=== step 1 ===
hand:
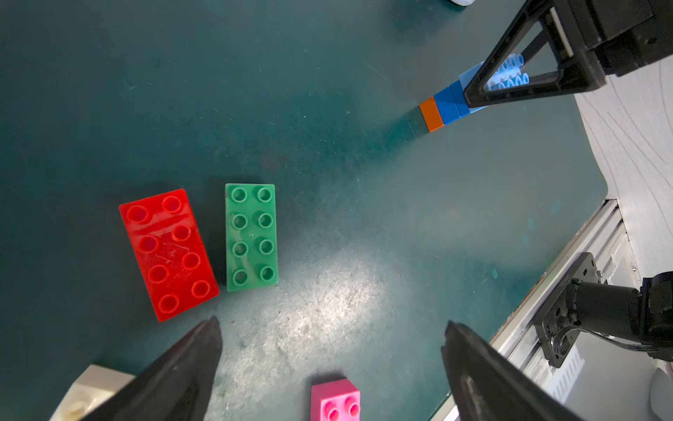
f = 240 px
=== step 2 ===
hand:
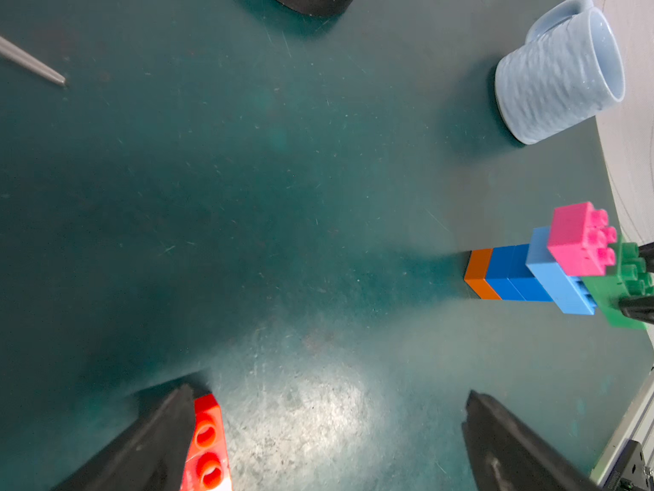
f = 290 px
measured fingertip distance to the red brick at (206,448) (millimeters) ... 64
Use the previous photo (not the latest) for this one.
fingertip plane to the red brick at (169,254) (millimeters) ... 44
